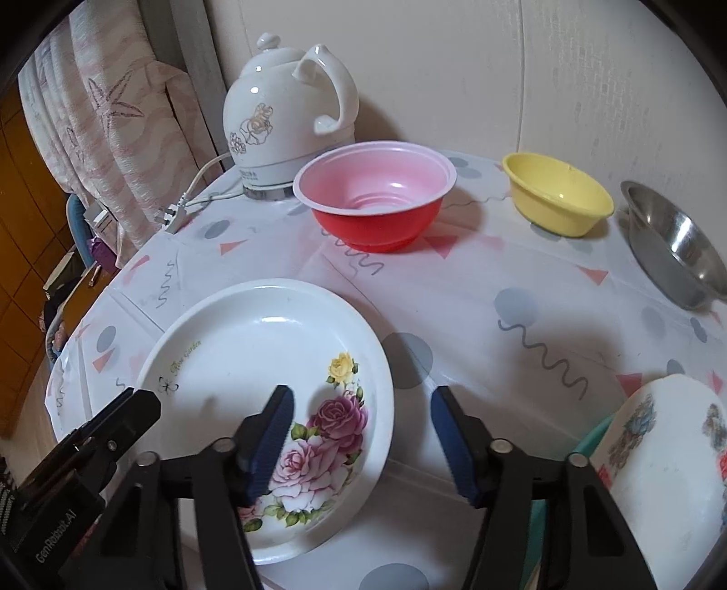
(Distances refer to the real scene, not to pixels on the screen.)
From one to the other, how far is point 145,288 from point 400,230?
256mm

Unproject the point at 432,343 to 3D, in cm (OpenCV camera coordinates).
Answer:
(3.9, 1.4, 15.1)

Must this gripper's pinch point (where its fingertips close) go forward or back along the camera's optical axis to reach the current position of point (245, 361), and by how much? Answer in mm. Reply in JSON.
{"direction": "forward", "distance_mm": 28}

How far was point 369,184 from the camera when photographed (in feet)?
0.75

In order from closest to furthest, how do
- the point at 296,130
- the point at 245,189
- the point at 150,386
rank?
the point at 150,386 → the point at 296,130 → the point at 245,189

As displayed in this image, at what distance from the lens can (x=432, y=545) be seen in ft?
0.29

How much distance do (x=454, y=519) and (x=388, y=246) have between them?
0.556ft

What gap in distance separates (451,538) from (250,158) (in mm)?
343

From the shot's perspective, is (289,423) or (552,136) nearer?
(289,423)

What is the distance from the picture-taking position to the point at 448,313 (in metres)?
0.16

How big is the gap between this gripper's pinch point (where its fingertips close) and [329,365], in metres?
0.03

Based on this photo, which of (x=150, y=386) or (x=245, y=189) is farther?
(x=245, y=189)

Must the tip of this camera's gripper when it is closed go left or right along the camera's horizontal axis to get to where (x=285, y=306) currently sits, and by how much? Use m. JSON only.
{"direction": "left", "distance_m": 0.045}

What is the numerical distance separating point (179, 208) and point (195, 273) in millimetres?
129

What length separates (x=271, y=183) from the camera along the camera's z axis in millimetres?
266

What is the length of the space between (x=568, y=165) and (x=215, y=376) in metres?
0.37

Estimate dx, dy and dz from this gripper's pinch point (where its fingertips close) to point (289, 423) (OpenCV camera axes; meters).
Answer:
(-0.030, 0.005, -0.027)

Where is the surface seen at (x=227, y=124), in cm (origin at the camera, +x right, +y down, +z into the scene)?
(-14.4, -20.7, 22.1)

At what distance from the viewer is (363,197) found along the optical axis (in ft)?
0.77

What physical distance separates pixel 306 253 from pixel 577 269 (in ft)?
0.71

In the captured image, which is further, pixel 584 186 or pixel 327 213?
pixel 584 186

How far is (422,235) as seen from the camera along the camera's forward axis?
0.682 feet

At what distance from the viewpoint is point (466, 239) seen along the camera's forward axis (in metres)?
0.20

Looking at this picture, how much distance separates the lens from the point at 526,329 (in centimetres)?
14.7

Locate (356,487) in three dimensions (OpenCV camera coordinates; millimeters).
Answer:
(-2, 62, 89)

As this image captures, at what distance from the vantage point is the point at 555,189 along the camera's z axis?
221 mm

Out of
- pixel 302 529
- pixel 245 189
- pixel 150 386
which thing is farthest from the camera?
pixel 245 189
